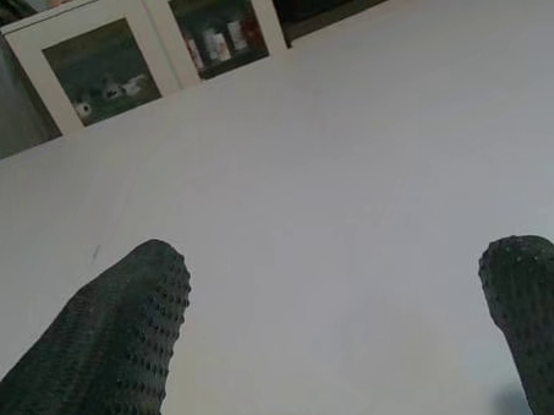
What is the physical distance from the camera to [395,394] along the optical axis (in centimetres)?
15.8

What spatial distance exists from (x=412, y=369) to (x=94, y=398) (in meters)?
0.126

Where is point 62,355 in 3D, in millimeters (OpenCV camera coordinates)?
(-28, 19, 65)

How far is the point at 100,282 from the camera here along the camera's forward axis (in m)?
0.083

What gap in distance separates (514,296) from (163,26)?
128.5 centimetres

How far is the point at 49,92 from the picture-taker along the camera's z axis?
120.9 cm

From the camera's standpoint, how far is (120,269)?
87 millimetres

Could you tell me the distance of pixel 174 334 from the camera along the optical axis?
9.5 cm

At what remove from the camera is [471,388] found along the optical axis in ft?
0.489

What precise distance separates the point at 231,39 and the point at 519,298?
1.377 meters

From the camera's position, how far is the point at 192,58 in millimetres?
1313

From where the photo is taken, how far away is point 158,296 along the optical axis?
85mm

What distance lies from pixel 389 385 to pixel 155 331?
0.345 feet

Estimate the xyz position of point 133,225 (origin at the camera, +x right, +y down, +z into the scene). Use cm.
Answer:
(-10.1, 1.4, 35.7)

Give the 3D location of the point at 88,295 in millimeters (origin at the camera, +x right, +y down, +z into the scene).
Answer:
(-29, 14, 78)

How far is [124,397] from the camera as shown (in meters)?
0.070
